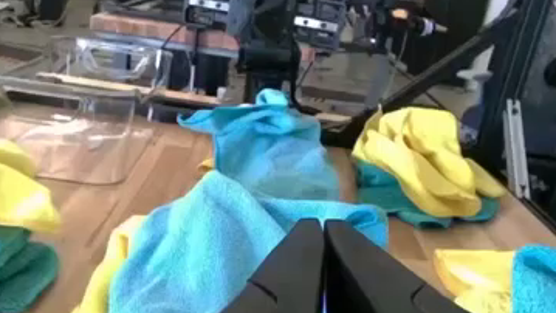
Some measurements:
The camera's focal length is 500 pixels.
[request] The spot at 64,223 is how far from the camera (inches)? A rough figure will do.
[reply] I'd say 18 inches.
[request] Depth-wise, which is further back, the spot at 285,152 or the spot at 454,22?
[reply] It's the spot at 454,22.
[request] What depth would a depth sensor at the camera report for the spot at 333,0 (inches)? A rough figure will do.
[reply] Roughly 23 inches from the viewpoint.
